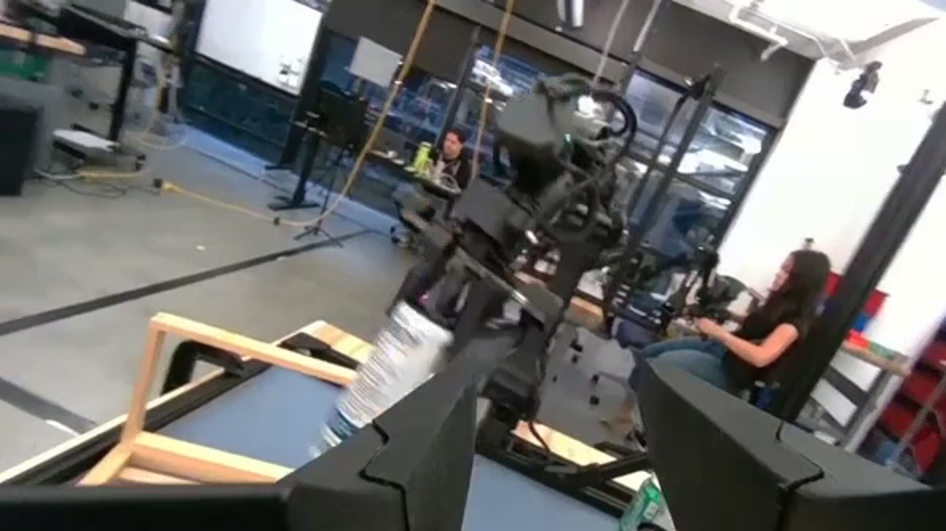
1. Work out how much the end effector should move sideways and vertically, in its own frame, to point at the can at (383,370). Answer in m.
left 0.119 meters; down 0.157 meters
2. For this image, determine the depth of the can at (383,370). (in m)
about 0.437 meters
